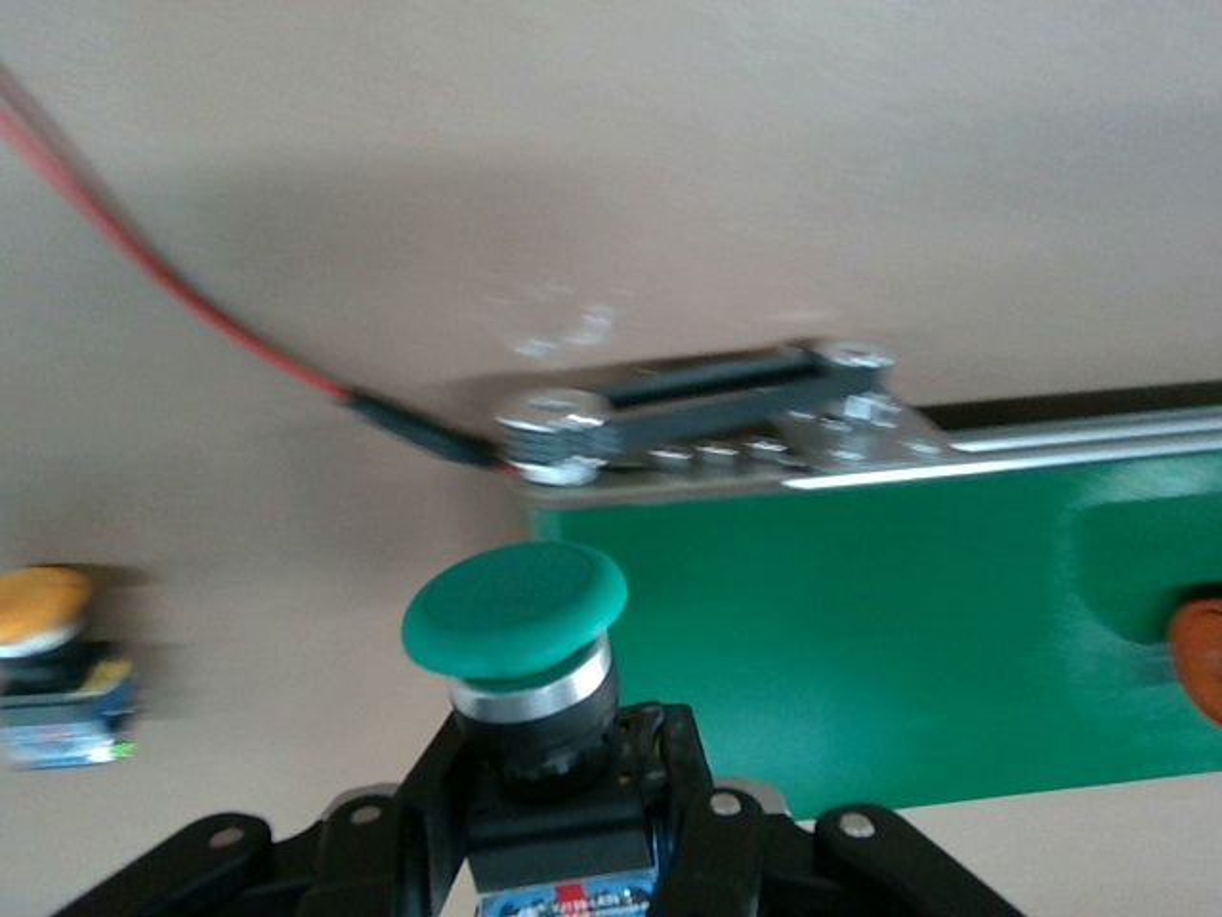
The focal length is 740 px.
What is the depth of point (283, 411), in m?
0.27
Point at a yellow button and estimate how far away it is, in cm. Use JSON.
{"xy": [44, 600], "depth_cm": 27.0}
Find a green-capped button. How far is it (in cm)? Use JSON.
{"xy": [510, 610], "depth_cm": 12.9}
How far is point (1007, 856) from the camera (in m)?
0.43
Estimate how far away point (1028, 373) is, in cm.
28.8
